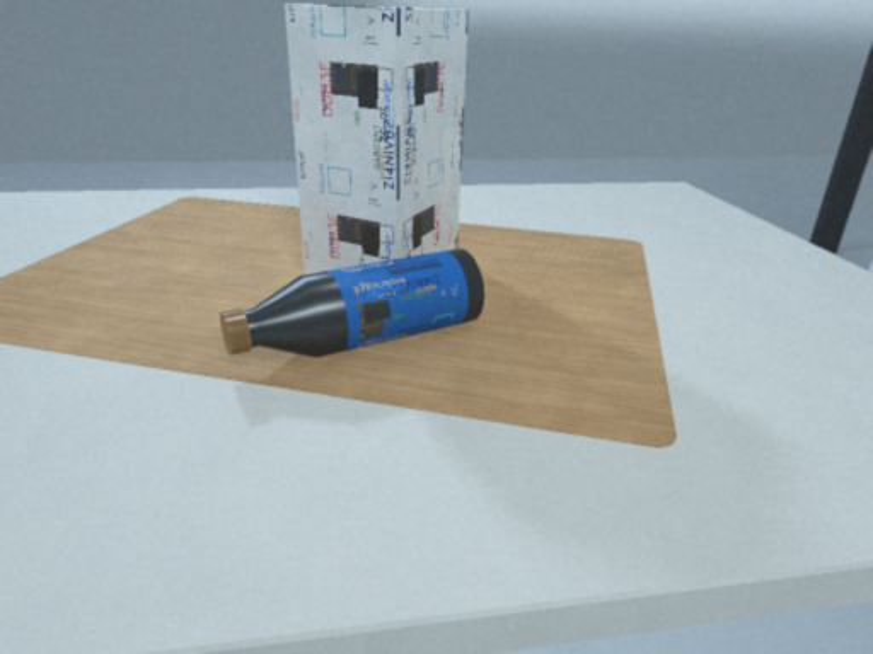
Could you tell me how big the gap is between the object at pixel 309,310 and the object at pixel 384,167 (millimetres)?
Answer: ~22 millimetres
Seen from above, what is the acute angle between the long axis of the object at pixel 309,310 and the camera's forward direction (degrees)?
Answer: ~60°
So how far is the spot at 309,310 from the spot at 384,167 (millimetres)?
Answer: ~144 millimetres
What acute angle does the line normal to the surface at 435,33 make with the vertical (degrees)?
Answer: ~90°
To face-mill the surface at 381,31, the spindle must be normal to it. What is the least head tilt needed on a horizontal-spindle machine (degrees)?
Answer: ~0°
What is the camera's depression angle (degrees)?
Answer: ~27°
